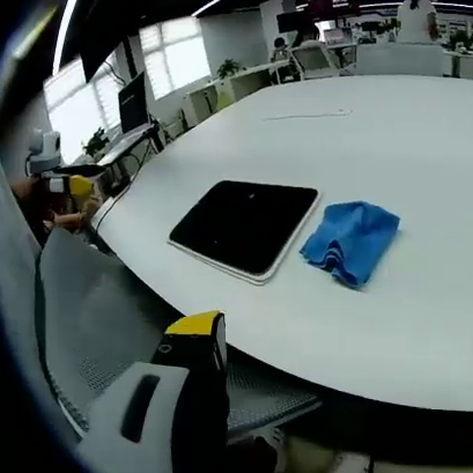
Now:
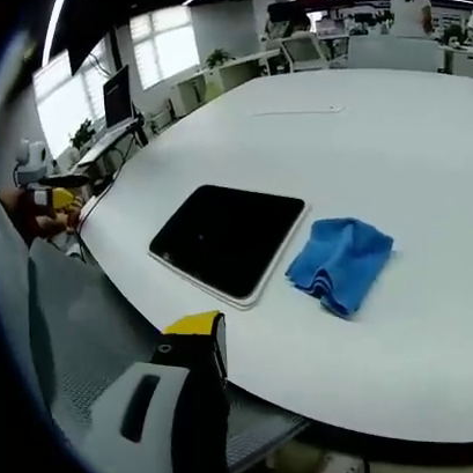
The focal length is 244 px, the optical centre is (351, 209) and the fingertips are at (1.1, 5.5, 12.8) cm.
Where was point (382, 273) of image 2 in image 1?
[389, 248]
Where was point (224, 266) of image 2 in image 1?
[241, 249]
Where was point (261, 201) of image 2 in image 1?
[277, 192]
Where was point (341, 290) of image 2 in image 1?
[351, 261]
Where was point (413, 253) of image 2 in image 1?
[418, 232]
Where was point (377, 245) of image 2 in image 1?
[384, 222]
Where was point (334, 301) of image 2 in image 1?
[345, 271]
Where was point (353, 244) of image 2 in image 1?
[362, 222]
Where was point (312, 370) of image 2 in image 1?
[322, 338]
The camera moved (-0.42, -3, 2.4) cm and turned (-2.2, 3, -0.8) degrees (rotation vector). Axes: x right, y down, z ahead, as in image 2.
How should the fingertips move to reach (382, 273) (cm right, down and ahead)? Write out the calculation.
In image 1: (389, 248)
Lens distortion: small
Without the rotation = (389, 248) rotated by (2.2, -3, 0.8) degrees = (375, 239)
Disparity in y = 239 - 273 = -34 px
Pixels from centre = 239 - 209 = 30 px
Depth = (focal length * move down - pixels from centre * move ahead) / disparity = (244 * (-3) - 30 * 2.4) / (-34) = (-732 - 72) / (-34) = -804 / (-34) = 23.6 cm
Right of the camera ~ 3.0 cm
Down from the camera ~ 6.4 cm
From the fingertips = (right, down, depth) - fingertips = (3.0, 6.4, 23.6) - (1.1, 5.5, 12.8) = (1.9, 0.9, 10.8) cm
Between the fingers? no
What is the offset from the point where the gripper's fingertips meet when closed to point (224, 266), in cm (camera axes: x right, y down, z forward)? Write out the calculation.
In image 1: (241, 249)
Lens distortion: too large to triangulate
Depth ~ 24.9 cm
Right of the camera ~ -14.7 cm
Down from the camera ~ 6.6 cm
From the fingertips = (right, down, depth) - fingertips = (-14.7, 6.6, 24.9) - (1.1, 5.5, 12.8) = (-15.8, 1.1, 12.1) cm
Between the fingers? no
